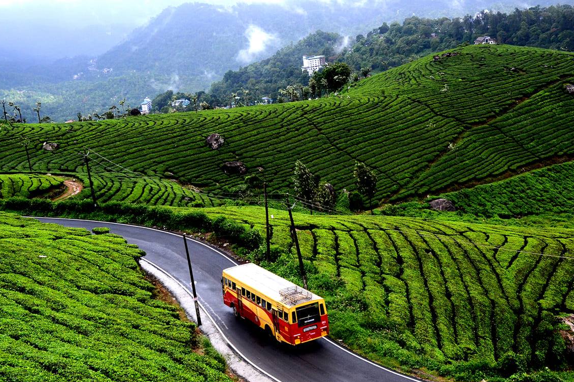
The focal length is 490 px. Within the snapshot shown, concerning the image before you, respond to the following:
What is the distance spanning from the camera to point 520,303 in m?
33.0

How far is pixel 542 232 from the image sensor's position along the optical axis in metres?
45.9

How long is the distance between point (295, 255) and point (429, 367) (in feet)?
44.0

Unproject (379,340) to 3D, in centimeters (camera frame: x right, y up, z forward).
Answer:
(522, -848, 2729)

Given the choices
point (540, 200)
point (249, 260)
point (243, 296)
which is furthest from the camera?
point (540, 200)

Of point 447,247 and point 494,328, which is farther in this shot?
point 447,247

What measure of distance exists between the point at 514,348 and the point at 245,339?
1626 cm

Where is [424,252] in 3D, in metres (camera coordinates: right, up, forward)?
(10.77, -4.81, 38.15)

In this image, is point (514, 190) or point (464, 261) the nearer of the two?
point (464, 261)

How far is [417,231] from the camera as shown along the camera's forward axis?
43003 millimetres

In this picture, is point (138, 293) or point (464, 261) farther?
point (464, 261)

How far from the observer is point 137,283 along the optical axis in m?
32.5

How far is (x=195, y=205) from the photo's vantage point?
2272 inches

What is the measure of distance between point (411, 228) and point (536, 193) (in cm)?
3670

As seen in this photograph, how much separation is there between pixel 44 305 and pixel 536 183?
6929cm

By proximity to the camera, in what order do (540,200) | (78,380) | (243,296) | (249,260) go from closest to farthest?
(78,380), (243,296), (249,260), (540,200)

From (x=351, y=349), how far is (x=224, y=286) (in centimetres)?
897

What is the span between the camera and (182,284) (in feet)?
115

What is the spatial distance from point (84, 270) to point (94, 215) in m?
20.3

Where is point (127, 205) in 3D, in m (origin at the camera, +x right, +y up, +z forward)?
(-16.29, -1.55, 50.09)

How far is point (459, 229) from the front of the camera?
45791mm

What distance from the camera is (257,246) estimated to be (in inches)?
1516

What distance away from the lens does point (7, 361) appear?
1927 centimetres
